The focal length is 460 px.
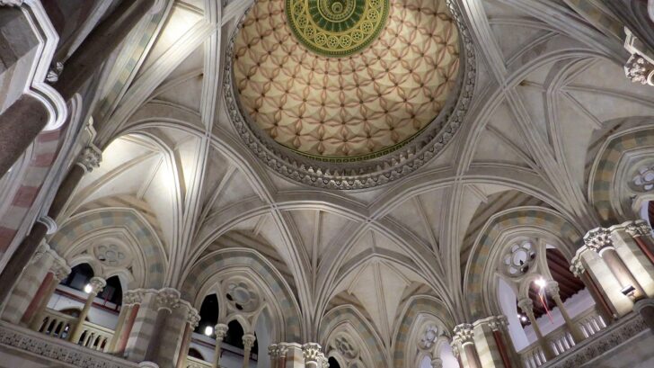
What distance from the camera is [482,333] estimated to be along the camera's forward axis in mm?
11727

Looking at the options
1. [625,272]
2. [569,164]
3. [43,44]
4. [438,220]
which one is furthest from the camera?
[438,220]

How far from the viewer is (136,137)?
11.4 meters

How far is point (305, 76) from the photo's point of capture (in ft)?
50.4

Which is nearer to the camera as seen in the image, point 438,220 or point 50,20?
point 50,20

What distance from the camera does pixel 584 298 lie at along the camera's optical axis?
15.3 m

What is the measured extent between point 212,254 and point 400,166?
246 inches

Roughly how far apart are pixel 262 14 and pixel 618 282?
11940 mm

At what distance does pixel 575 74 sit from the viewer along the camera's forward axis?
11.0 metres

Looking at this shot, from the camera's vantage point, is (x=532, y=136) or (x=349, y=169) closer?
(x=532, y=136)

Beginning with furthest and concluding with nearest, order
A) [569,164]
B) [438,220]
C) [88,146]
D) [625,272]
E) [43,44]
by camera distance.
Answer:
[438,220]
[569,164]
[625,272]
[88,146]
[43,44]

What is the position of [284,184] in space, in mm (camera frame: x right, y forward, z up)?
(-1318, 14070, -28)

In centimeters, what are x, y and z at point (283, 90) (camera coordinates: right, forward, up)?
(-145, 1519, 312)

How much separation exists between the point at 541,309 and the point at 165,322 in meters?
13.1

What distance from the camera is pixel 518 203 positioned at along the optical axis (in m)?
13.0

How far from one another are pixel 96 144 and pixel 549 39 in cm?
1005

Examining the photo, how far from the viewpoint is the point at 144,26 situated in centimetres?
932

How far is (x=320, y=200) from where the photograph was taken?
14.0 meters

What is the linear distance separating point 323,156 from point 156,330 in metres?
7.61

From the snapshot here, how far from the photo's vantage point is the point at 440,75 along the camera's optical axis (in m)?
14.4

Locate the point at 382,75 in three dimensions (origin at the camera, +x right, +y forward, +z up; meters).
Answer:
(1.86, 15.30, 3.65)

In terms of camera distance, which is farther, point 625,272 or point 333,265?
point 333,265

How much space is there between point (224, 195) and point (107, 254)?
3.46 metres
